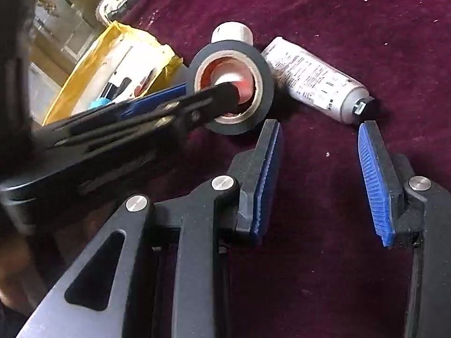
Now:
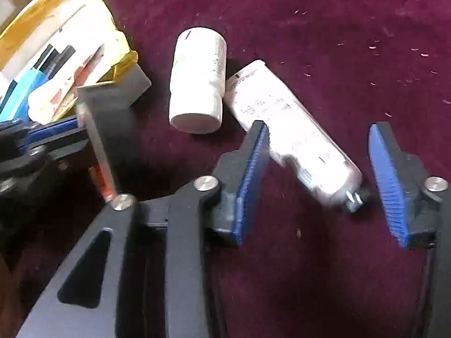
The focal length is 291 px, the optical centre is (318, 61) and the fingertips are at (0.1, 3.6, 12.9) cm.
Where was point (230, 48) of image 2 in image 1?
[255, 36]
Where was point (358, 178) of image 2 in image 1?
[363, 89]
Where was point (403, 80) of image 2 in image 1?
[397, 16]
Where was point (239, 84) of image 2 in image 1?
[265, 56]
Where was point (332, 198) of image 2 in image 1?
[343, 108]
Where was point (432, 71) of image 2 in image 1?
[421, 3]
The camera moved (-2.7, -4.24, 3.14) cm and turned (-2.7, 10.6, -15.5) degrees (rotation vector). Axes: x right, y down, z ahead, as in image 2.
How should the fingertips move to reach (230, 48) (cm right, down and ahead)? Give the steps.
Match in image 1: (255, 36)
Lens distortion: small
Without the rotation = (255, 36) rotated by (2.7, -10.6, 15.5) degrees = (207, -4)
Parallax in y = -4 - 48 = -52 px
Pixels from centre = -4 - 61 = -65 px
Depth = (focal length · move down - pixels from centre · move ahead) / parallax = (291 · (-4.24) - (-65) · 3.14) / (-52) = (-1233.84 - (-204.1)) / (-52) = -1029.74 / (-52) = 19.8 cm
Right of the camera ≈ -6.2 cm
Down from the camera ≈ -0.9 cm
From the fingertips = (right, down, depth) - fingertips = (-6.2, -0.9, 19.8) - (0.1, 3.6, 12.9) = (-6.3, -4.5, 6.9) cm
Would the fingertips close on that exact spot? no
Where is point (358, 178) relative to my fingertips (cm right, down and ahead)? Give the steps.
Match in image 1: (363, 89)
Lens distortion: small
Without the rotation = (363, 89) rotated by (2.7, -10.6, 15.5) degrees = (302, 79)
Parallax in y = 79 - 178 = -99 px
Pixels from centre = 79 - 61 = 18 px
Depth = (focal length · move down - pixels from centre · move ahead) / parallax = (291 · (-4.24) - 18 · 3.14) / (-99) = (-1233.84 - 56.52) / (-99) = -1290.36 / (-99) = 13.0 cm
Right of the camera ≈ 1.9 cm
Down from the camera ≈ 5.6 cm
From the fingertips = (right, down, depth) - fingertips = (1.9, 5.6, 13.0) - (0.1, 3.6, 12.9) = (1.8, 2.0, 0.1) cm
Would the fingertips close on that exact spot? no
